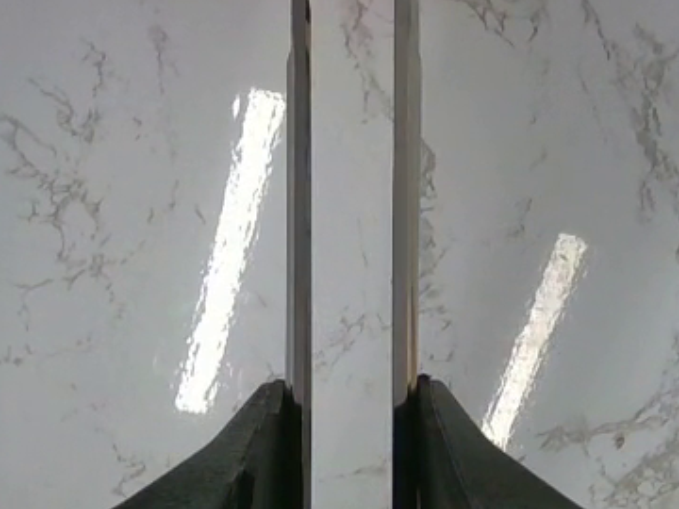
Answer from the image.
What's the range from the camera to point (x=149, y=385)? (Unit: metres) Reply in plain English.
Seen from the camera, point (x=149, y=385) lies at a depth of 0.346 meters.

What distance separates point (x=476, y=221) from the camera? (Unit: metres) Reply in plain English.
The distance between the lens and point (x=476, y=221) is 0.318 meters.

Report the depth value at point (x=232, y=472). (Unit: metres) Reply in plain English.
Point (x=232, y=472) sits 0.094 meters from the camera.

